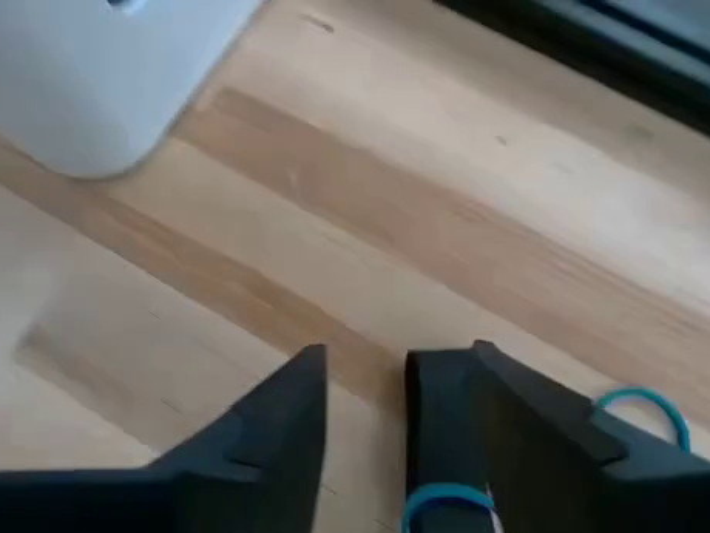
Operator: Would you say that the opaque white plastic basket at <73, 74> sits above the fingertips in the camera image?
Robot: yes
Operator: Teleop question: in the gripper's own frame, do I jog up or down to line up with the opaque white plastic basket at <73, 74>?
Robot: up
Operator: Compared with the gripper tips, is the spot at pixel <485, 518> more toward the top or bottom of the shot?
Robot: bottom
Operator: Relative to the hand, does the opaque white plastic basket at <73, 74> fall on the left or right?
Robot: left
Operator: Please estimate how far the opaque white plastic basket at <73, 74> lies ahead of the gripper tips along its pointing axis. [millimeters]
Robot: roughly 33 mm
